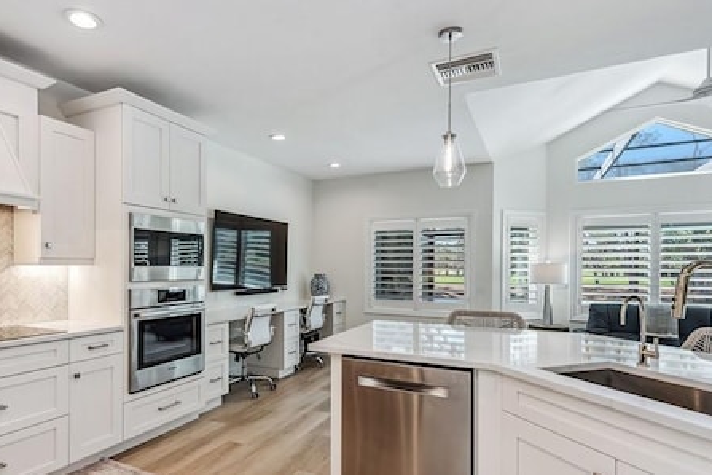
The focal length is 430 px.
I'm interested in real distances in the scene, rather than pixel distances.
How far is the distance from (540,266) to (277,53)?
4525mm

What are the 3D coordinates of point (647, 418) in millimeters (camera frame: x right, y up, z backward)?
(816, -523, -1297)

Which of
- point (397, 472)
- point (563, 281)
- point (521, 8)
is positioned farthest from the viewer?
point (563, 281)

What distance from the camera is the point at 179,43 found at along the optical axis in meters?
2.54

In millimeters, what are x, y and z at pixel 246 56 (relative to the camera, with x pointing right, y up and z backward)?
(-723, 1145, -2762)

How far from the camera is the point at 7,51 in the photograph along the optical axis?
246 cm

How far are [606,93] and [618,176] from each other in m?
1.38

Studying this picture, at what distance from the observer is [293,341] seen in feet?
16.6

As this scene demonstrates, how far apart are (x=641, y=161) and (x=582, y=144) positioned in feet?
2.45

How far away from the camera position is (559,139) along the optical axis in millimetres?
6702

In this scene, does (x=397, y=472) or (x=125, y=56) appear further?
(x=125, y=56)

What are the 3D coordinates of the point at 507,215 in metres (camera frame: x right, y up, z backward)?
(2.00, 0.26, -6.20)

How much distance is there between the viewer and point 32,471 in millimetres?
2036

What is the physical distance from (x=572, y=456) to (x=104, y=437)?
2605mm

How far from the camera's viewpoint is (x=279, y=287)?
5.58 metres

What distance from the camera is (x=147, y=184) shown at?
2939 millimetres

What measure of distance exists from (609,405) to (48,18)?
305 centimetres

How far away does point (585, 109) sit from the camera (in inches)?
231

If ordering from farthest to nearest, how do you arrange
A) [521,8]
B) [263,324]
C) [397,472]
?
[263,324], [521,8], [397,472]

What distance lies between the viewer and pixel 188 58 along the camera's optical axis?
8.94ft

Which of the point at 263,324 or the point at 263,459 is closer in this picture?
the point at 263,459

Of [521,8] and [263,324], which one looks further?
[263,324]

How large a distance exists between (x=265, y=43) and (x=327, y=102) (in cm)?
106
